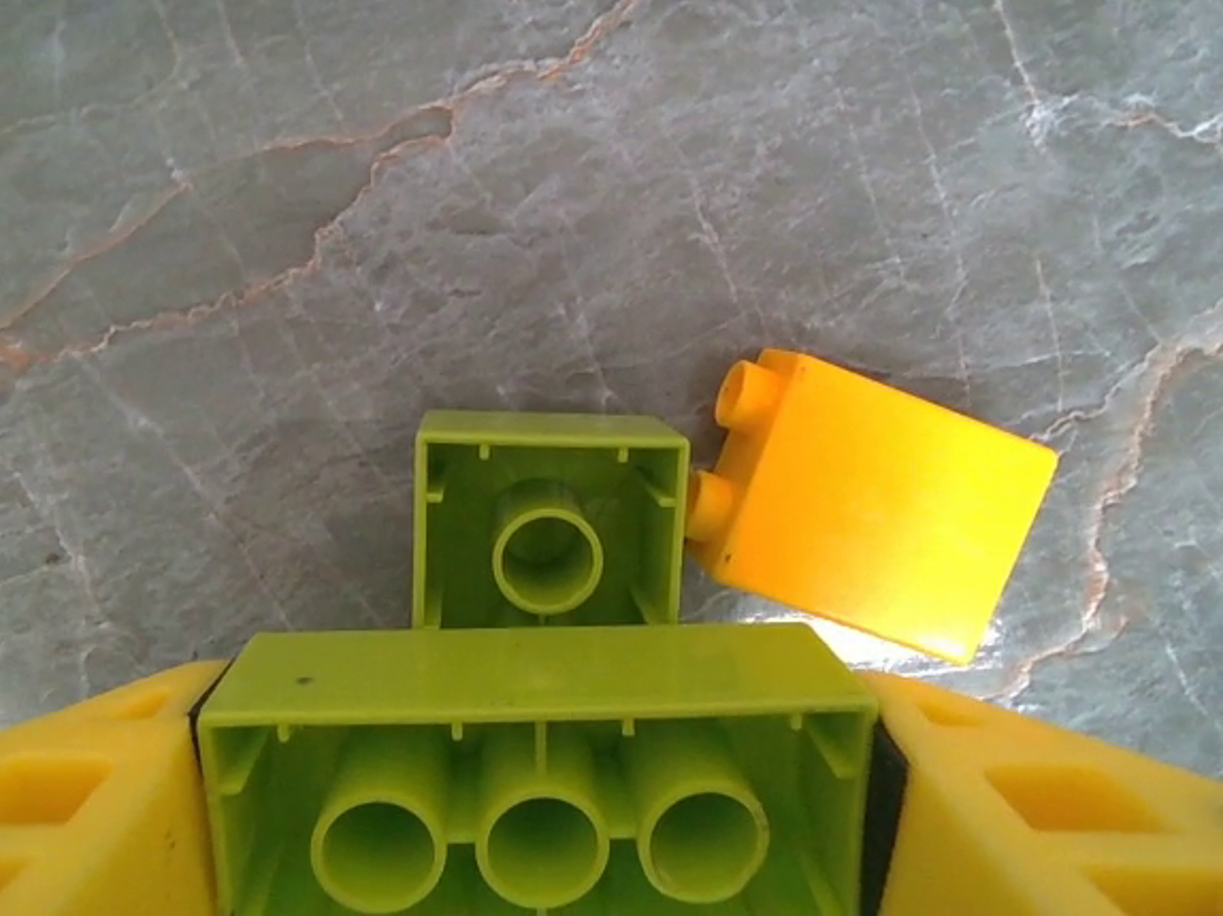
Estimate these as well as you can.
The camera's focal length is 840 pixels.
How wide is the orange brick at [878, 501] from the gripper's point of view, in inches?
1.6in

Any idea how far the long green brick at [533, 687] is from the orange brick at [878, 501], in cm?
5.5cm

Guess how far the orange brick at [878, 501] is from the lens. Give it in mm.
108mm

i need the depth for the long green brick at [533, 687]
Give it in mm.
78mm

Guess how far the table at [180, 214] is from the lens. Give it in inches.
4.4in

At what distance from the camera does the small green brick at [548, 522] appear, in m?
0.105m

